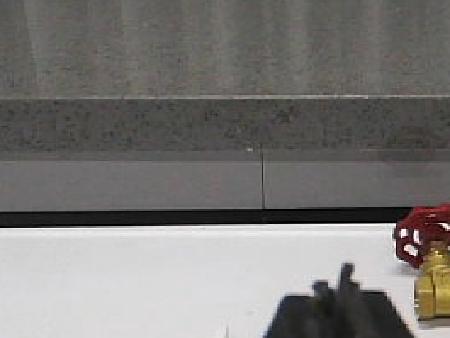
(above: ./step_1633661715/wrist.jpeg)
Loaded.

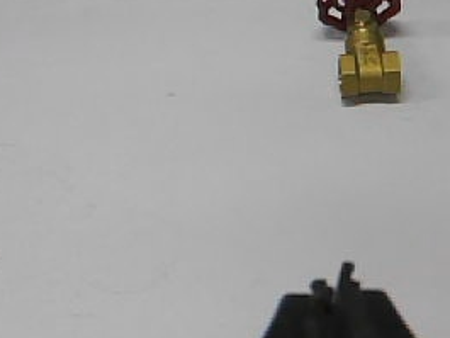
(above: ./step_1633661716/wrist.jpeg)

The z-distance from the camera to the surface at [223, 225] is 0.42m.
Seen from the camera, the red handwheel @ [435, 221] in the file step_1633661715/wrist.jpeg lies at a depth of 0.50m.
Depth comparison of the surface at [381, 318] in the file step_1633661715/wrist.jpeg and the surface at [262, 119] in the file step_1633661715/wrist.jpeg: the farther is the surface at [262, 119] in the file step_1633661715/wrist.jpeg.
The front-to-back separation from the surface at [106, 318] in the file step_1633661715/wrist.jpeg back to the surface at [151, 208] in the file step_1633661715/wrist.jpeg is 0.11m.
